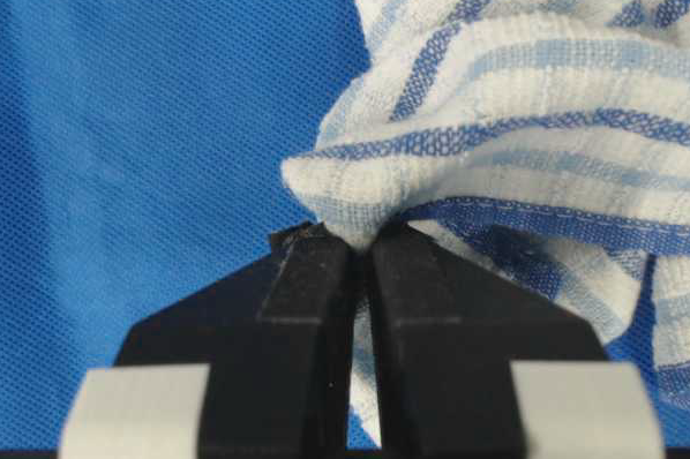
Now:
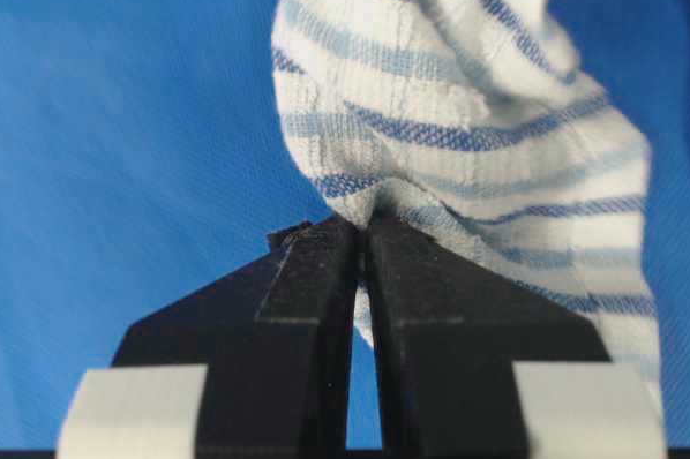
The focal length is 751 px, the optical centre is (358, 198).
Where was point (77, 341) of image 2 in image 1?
out of view
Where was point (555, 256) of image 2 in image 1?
out of view
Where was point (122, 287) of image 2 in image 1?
out of view
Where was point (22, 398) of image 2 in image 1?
out of view
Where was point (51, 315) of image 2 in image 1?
out of view
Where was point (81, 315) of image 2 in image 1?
out of view
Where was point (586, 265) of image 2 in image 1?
out of view
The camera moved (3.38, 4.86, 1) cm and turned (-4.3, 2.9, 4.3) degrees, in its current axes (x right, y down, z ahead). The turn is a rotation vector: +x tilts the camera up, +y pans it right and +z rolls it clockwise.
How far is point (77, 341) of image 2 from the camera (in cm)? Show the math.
Same point in image 1: out of view, so can't triangulate
Depth by eye ≈ 18.2 cm
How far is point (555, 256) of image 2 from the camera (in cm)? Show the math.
Same point in image 1: out of view, so can't triangulate
Depth by eye ≈ 16.8 cm
